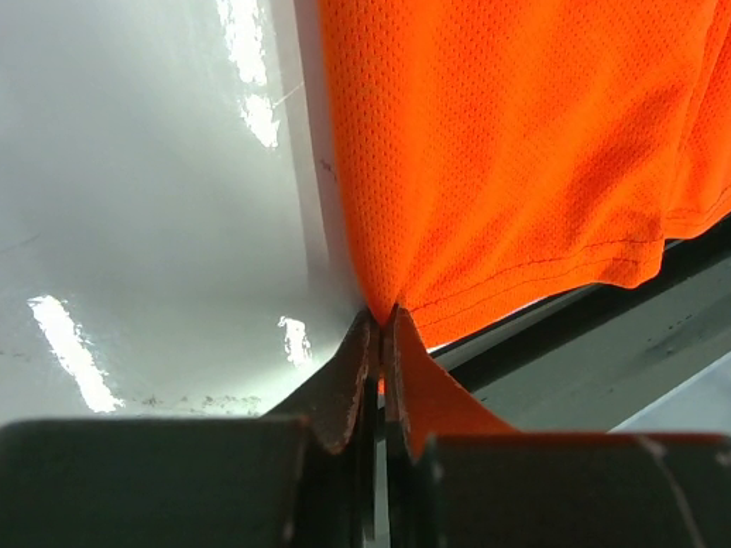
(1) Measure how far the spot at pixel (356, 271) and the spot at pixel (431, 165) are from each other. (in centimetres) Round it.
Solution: 3
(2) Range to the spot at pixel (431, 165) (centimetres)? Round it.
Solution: 12
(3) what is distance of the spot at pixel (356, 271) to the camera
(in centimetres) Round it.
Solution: 14
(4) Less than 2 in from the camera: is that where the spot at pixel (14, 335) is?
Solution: no
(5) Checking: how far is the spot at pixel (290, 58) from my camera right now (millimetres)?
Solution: 96
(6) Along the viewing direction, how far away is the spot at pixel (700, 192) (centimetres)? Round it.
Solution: 19
